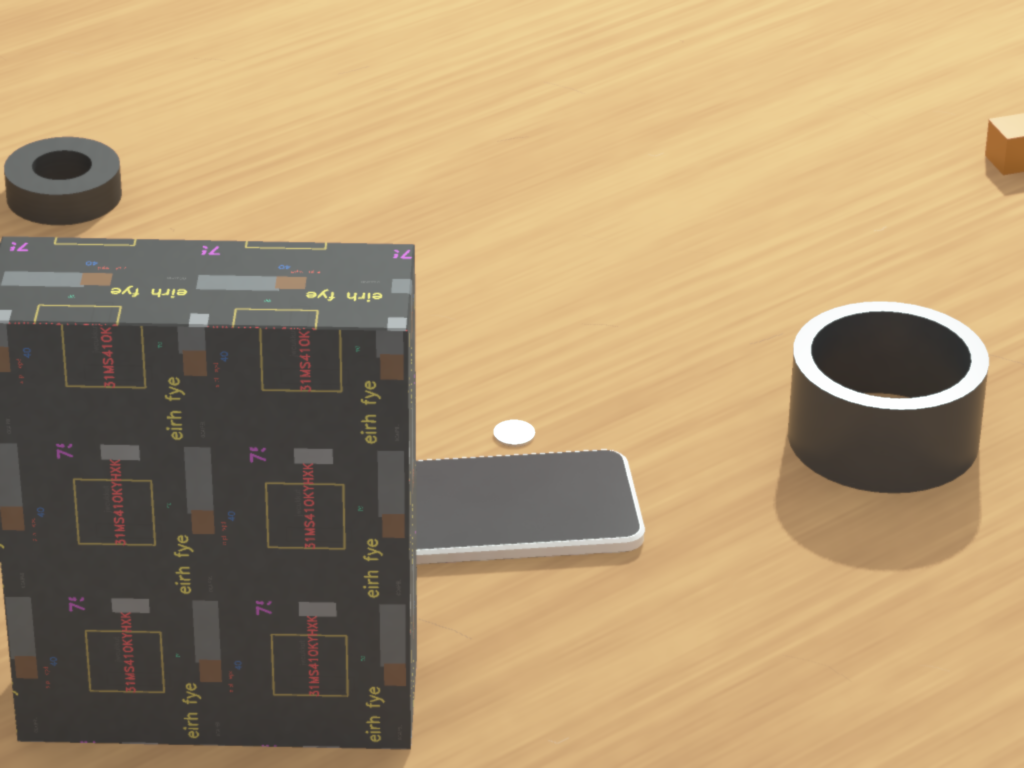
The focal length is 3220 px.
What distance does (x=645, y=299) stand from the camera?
164.4 cm

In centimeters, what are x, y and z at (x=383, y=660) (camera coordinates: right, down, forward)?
(-5.3, 11.4, 132.1)

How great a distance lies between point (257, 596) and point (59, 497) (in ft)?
0.298

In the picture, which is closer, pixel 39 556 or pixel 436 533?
pixel 39 556

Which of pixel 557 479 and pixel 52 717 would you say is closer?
pixel 52 717

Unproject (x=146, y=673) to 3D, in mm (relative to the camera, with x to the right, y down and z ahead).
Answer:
(-151, 119, 1327)

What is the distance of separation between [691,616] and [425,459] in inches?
6.66

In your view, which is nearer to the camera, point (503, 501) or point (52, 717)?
point (52, 717)

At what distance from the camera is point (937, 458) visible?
4.922 ft

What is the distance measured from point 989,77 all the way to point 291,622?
27.66 inches

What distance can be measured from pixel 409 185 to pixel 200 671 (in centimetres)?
47.4

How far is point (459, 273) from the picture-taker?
166.3 cm

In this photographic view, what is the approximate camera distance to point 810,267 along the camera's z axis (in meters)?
1.672

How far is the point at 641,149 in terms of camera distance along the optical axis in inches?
69.77

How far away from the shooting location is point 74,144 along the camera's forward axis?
173.1cm

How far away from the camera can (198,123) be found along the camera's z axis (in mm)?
1790

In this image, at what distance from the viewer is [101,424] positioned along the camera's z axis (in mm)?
1258

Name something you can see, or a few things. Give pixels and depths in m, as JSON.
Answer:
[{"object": "box", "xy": [209, 491], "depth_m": 1.275}]
